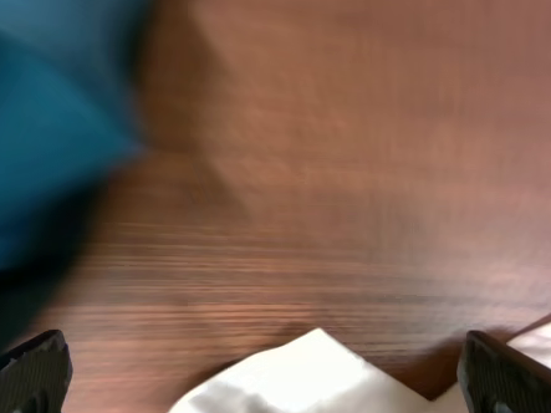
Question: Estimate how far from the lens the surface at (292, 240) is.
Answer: The estimated depth of the surface at (292, 240) from the camera is 18.7 cm.

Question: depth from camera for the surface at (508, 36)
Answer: The camera depth at the surface at (508, 36) is 23.6 cm.

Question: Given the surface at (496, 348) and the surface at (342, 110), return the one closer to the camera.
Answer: Comparing how far the surface at (496, 348) and the surface at (342, 110) are from the camera, the nearer is the surface at (496, 348).

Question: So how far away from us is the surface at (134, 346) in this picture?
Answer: In camera coordinates, the surface at (134, 346) has a depth of 16.4 cm.

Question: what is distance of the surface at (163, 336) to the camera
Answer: Seen from the camera, the surface at (163, 336) lies at a depth of 16.7 cm.

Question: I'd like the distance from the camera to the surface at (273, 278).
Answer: The distance between the lens and the surface at (273, 278) is 18.2 cm.

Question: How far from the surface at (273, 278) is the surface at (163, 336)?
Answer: Straight-line distance, the surface at (163, 336) to the surface at (273, 278): 5.3 cm.

